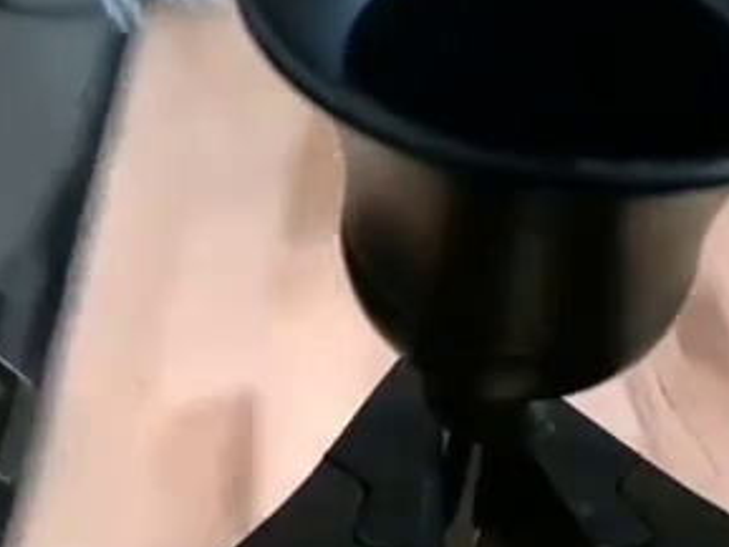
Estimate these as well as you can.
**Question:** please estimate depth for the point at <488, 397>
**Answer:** I'd estimate 7.6 cm.

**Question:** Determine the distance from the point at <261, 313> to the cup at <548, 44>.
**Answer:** Somewhere around 27.6 cm.

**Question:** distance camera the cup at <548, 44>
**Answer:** Looks like 8.2 cm.

